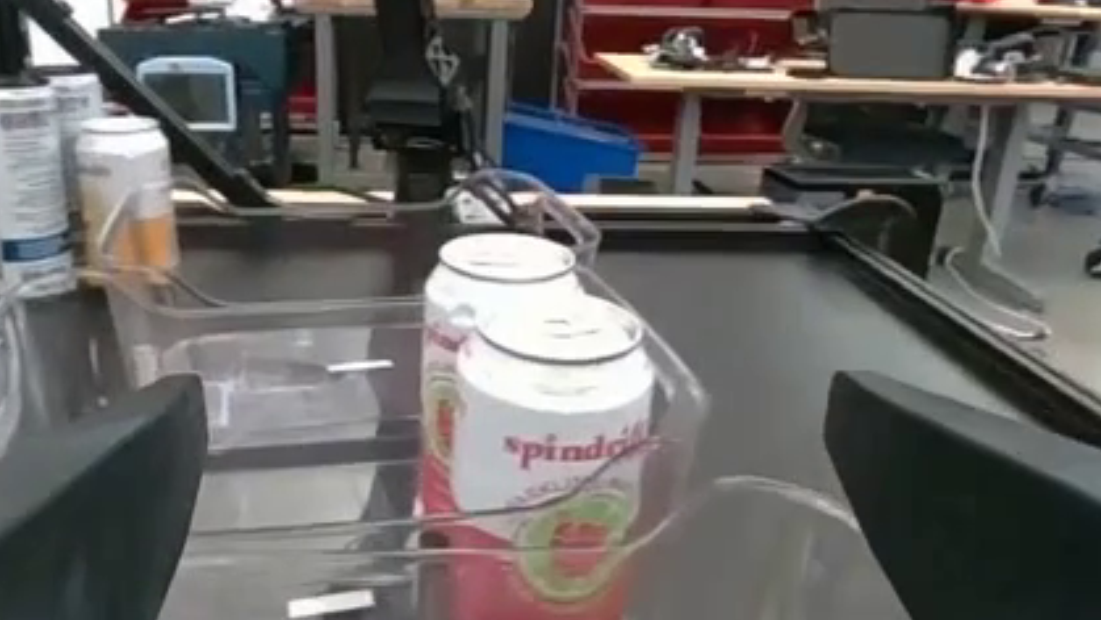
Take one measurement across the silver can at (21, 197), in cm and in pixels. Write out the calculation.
Real span ~ 14.7 cm
Edges: (8, 79), (33, 296)
Apparent span = sqrt((33 - 8)**2 + (296 - 79)**2) = 218 px
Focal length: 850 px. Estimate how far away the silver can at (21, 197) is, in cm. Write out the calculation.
Depth = focal length * real span / apparent span = 850 * 14.7 / 218 = 57.3 cm
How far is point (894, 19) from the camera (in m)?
2.12
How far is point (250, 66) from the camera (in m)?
2.38
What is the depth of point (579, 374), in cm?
26.5
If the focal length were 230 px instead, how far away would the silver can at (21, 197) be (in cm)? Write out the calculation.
Depth = focal length * real span / apparent span = 230 * 14.7 / 218 = 15.5 cm
